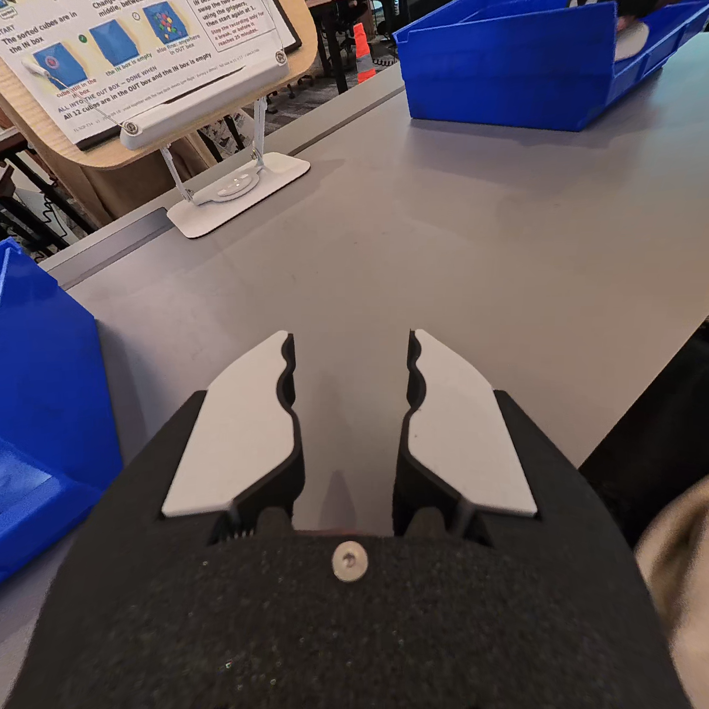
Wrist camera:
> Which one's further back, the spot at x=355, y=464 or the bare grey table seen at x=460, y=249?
bare grey table seen at x=460, y=249
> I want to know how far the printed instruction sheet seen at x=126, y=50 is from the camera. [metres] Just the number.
0.306
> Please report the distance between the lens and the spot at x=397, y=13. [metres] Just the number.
2.357
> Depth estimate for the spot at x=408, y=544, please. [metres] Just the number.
0.051
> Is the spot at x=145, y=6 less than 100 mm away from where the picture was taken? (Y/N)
N
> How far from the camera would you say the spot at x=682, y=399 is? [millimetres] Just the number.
285
